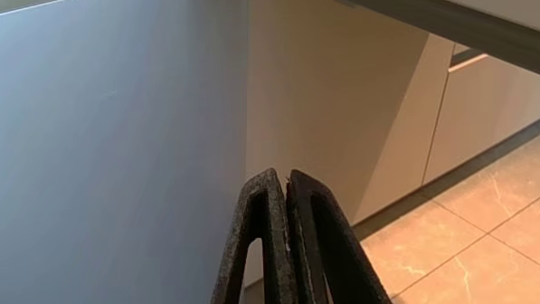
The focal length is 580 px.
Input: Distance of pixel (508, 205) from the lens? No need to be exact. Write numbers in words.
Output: five feet
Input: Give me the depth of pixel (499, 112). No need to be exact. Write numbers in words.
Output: five feet
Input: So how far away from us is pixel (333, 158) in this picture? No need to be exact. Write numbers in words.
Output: four feet
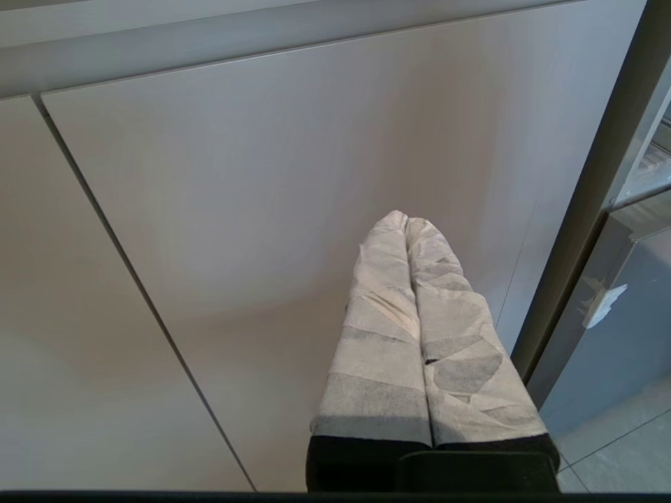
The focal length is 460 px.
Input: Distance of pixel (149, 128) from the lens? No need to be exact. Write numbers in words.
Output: one foot
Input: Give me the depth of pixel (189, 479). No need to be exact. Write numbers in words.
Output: two feet
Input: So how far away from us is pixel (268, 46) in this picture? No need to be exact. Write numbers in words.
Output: one foot
